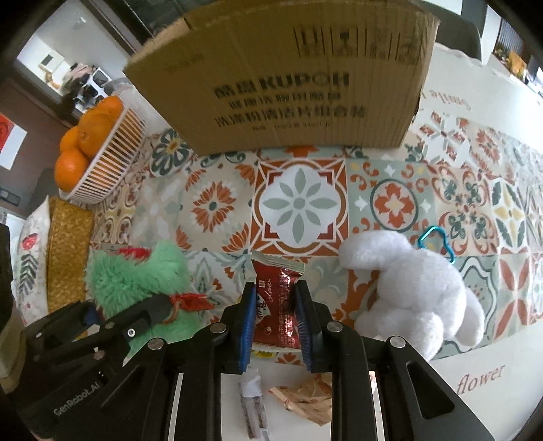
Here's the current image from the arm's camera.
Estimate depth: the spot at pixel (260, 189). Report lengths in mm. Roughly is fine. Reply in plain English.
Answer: Around 206 mm.
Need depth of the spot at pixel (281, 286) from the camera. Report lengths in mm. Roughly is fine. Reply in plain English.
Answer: The spot at pixel (281, 286) sits about 110 mm away.
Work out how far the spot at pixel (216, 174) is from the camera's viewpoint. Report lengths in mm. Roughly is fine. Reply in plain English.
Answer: I'd estimate 226 mm.
